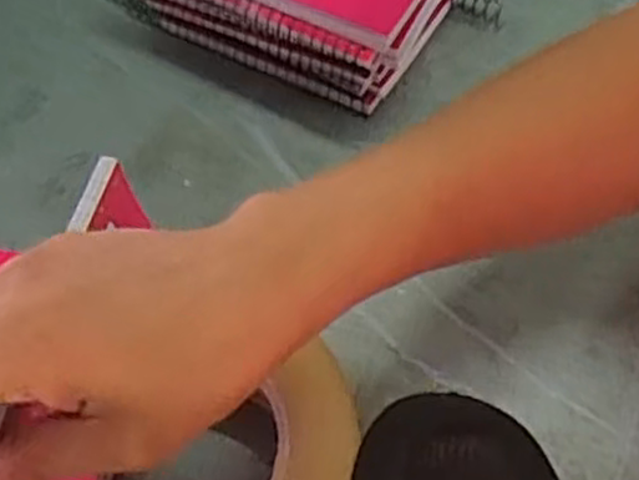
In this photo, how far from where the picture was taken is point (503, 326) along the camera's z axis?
39.8 cm

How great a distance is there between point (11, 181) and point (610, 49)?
298 mm

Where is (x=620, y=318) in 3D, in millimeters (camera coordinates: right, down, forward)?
(134, 35, 396)

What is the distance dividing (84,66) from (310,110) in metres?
0.127

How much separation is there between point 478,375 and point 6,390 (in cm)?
22.6

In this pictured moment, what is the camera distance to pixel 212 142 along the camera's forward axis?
1.491 ft

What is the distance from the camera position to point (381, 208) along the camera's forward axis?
0.266m

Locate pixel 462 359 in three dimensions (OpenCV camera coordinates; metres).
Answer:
(0.063, 0.052, 0.392)

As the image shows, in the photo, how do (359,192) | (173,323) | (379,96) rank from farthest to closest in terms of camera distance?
1. (379,96)
2. (359,192)
3. (173,323)

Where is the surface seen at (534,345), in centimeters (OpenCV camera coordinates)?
(9.5, 4.6, 39.3)

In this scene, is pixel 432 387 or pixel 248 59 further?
pixel 248 59

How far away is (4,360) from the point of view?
8.41 inches

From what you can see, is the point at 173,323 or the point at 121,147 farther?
the point at 121,147

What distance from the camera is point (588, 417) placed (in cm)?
37.8

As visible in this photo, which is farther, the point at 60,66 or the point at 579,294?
the point at 60,66

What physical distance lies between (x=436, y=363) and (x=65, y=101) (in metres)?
0.238

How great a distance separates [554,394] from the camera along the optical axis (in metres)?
0.383

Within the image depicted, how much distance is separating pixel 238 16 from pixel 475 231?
0.679 ft

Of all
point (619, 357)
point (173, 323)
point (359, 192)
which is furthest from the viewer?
point (619, 357)

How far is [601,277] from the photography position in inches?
16.01

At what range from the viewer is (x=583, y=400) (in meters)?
0.381

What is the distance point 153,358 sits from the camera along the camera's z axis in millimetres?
228

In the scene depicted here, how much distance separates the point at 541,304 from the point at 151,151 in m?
0.207
